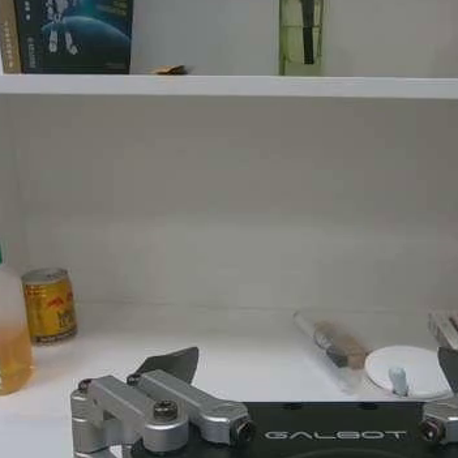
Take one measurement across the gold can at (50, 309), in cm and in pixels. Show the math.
Actual span ≈ 9.8 cm
Endpoints: (45, 270), (55, 342)
Apparent span = sqrt((55 - 45)^2 + (342 - 270)^2) = 73 px
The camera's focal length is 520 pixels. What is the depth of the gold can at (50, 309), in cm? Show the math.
Depth = focal length * actual span / apparent span = 520 * 9.8 / 73 = 69.8 cm
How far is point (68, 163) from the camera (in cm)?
76.1
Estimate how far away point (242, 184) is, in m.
0.76
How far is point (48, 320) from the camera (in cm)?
67.2
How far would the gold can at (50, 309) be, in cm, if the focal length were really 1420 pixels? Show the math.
Depth = focal length * actual span / apparent span = 1420 * 9.8 / 73 = 190.6 cm
